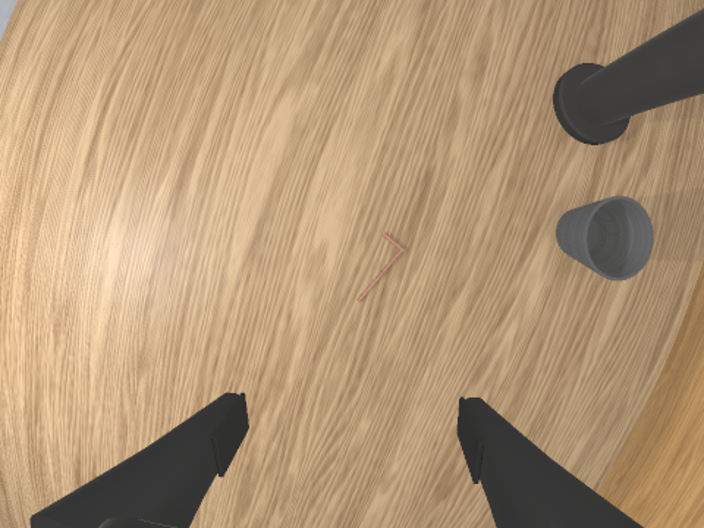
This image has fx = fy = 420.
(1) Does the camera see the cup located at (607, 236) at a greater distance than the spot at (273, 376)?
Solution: no
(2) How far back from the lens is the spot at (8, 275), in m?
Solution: 0.472 m
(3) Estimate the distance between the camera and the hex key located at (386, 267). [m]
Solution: 0.421 m
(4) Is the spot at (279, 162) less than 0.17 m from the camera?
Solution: no
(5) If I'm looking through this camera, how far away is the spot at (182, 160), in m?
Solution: 0.430 m
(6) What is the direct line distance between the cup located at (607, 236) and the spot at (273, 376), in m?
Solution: 0.389 m
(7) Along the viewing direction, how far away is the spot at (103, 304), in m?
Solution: 0.460 m
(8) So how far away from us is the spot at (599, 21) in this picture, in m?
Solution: 0.370 m
